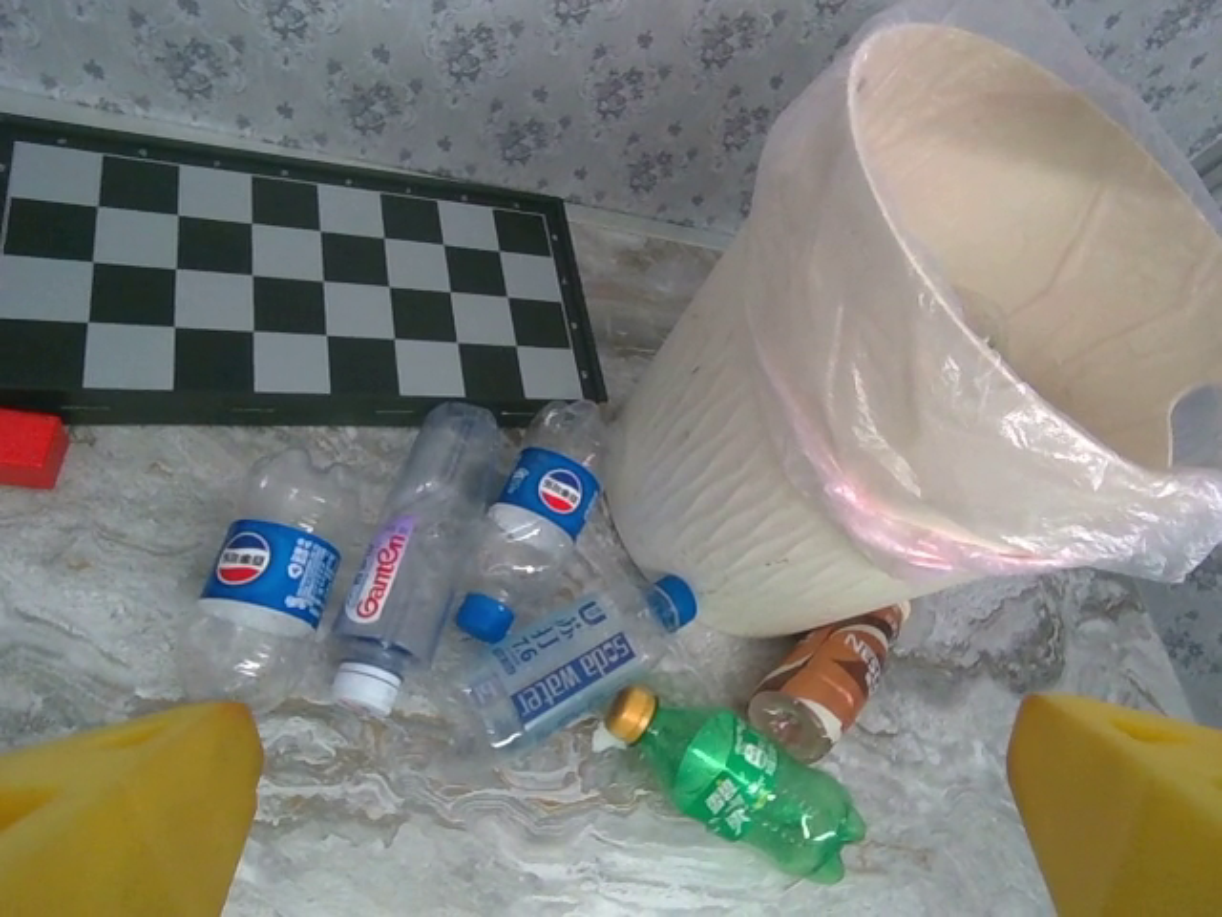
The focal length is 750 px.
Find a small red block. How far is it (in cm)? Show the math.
Pixel: (29, 449)
Endpoints: (34, 413), (34, 488)
Size in pixels = 488 - 413 = 75 px
Real size ~ 3.8 cm
Distance from the camera = focal length * real size / size in pixels = 750 * 3.8 / 75 = 38.0 cm
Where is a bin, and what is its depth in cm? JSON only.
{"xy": [762, 480], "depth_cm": 37.0}
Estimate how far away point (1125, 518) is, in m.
0.268
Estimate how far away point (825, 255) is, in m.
0.291
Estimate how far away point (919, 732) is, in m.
0.545
